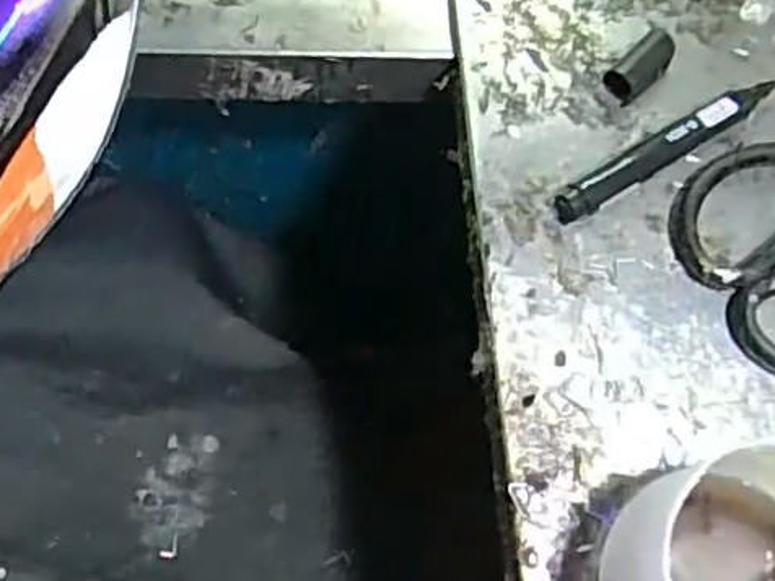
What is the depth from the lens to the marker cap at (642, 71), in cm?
42.6
